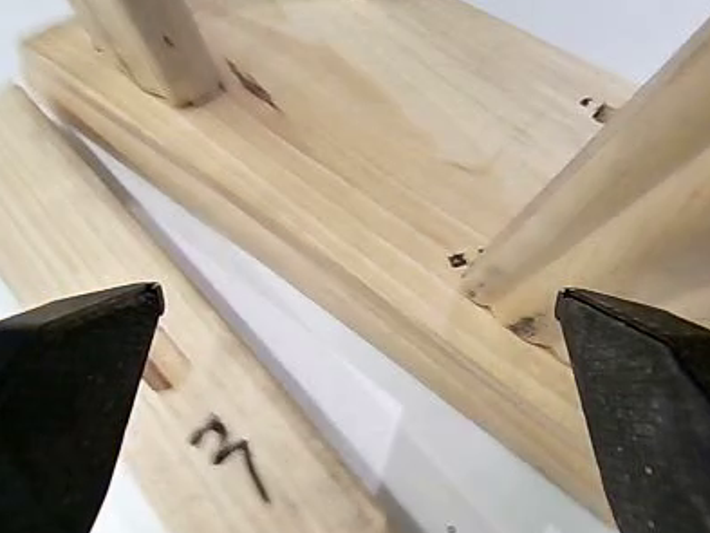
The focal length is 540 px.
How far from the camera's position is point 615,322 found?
0.253 ft

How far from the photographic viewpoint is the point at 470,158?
0.173m

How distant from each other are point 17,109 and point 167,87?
0.209 ft

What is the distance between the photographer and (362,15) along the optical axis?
8.36 inches

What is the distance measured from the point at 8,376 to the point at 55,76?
0.163m

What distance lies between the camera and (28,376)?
0.212 feet

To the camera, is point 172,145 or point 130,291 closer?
point 130,291

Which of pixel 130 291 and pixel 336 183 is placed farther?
pixel 336 183

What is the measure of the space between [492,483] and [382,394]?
3.7cm

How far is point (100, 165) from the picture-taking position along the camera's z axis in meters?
0.197

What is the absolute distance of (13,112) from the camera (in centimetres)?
19.4

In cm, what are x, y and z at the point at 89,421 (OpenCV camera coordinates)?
(-3.7, 2.1, 7.8)

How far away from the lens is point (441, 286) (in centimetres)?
14.7

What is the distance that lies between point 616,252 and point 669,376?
0.044 metres

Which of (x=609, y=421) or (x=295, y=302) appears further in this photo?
(x=295, y=302)

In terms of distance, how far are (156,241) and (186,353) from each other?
0.136ft

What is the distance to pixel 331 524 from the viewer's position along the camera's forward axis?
0.420 ft

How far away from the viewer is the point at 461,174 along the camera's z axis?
0.555ft

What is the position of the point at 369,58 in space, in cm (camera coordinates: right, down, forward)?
(0.5, -7.6, 19.8)

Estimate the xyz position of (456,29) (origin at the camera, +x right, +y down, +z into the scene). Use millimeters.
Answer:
(39, -92, 211)
